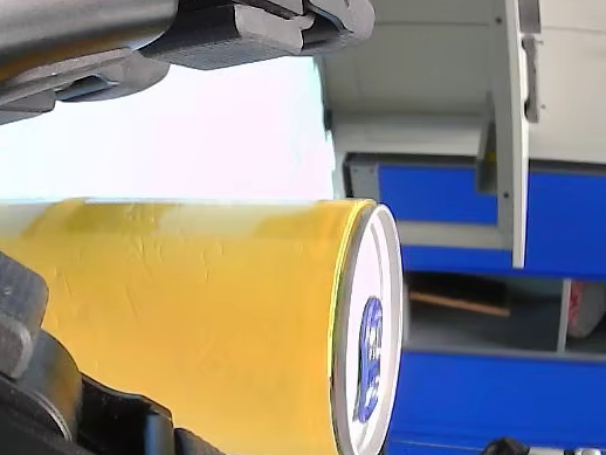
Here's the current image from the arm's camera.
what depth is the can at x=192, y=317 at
The camera is 128mm from the can at x=192, y=317.

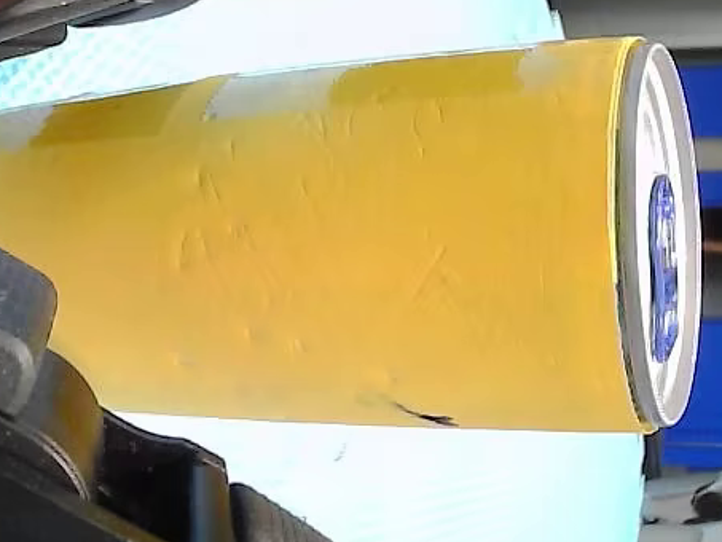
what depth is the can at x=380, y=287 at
The camera is 122mm from the can at x=380, y=287.

